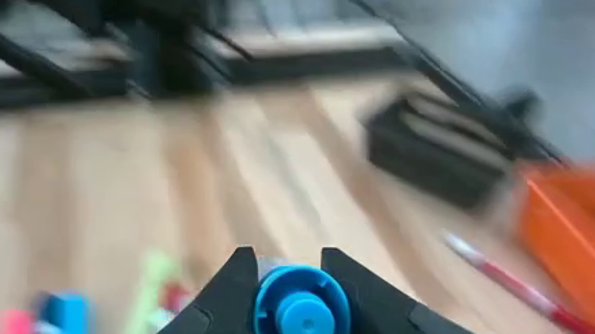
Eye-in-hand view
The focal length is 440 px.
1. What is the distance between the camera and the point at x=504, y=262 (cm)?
about 40.7 cm
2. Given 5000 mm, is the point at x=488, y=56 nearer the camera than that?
yep
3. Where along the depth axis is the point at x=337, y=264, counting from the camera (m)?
about 0.096 m
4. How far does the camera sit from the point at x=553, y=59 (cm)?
about 305.2 cm
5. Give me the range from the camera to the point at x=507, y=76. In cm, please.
about 279.0 cm
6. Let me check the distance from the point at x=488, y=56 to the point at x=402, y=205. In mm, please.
about 2872 mm
